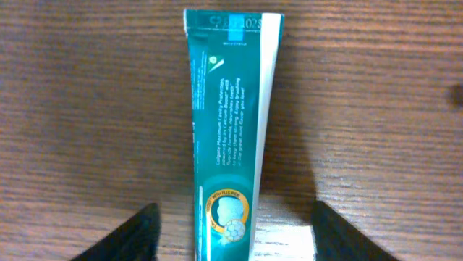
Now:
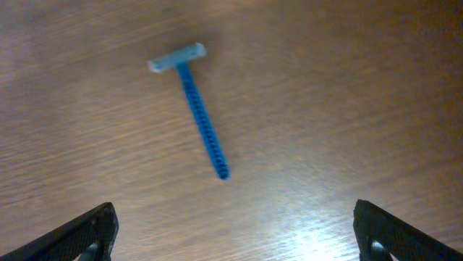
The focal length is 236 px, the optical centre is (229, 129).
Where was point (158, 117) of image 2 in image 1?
[408, 218]
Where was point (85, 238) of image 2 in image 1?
on the gripper
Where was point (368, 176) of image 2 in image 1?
out of view
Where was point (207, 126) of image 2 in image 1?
out of view
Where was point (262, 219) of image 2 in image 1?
out of view
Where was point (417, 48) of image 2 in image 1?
out of view
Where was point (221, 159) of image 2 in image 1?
out of view
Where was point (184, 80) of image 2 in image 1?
out of view
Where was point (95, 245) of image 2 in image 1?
on the gripper
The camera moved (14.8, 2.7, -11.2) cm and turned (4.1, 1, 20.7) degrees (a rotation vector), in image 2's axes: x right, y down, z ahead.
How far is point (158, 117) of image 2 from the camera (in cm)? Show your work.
Same point in image 1: (408, 218)
Lens distortion: small
With the camera's turn undone = (408, 218) rotated by (-4.1, -1, -20.7) degrees = (428, 166)
Parallax in x = 428 - 158 = 270 px
Pixels from centre = 428 - 229 = 199 px
Depth = (focal length · move right - pixels from centre · move ahead) / parallax = (236 · 14.8 - 199 · (-11.2)) / 270 = (3492.8 - (-2228.8)) / 270 = 5721.6 / 270 = 21.2 cm
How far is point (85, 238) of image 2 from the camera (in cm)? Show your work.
Same point in image 1: it moves with the camera, so can't triangulate
Estimated depth ≈ 7.9 cm
